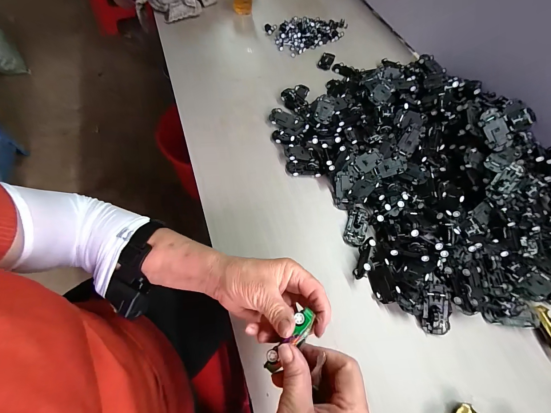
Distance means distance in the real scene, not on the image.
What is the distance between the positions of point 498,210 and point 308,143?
31.5 cm

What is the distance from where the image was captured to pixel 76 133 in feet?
4.40

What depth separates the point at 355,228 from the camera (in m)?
0.41

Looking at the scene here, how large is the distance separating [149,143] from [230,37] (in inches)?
32.19

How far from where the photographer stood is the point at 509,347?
0.36m

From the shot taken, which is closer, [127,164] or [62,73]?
[127,164]

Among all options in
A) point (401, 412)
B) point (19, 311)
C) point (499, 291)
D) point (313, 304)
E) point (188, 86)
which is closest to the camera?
point (19, 311)

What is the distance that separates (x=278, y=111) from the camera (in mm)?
506

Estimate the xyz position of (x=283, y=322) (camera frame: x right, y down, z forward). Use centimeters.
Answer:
(0.7, 10.2, 23.4)

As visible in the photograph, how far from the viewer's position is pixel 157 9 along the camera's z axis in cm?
66.0

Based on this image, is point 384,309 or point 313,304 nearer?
point 313,304

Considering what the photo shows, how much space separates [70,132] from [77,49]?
1.741ft

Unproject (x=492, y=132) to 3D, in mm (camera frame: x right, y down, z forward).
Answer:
(331, -113, 404)

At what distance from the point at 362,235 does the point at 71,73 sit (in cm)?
181.0

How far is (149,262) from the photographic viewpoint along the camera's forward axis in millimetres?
303

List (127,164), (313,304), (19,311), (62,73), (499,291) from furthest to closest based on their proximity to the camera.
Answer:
(62,73), (127,164), (499,291), (313,304), (19,311)

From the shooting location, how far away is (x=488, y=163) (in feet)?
1.33

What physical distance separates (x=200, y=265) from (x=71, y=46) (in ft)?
6.12

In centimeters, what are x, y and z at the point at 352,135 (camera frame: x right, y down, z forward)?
(13.6, -12.5, 46.8)

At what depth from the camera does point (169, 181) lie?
130.8cm

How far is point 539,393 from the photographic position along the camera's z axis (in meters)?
0.33

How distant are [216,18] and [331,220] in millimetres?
610

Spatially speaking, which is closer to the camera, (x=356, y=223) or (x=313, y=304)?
(x=313, y=304)
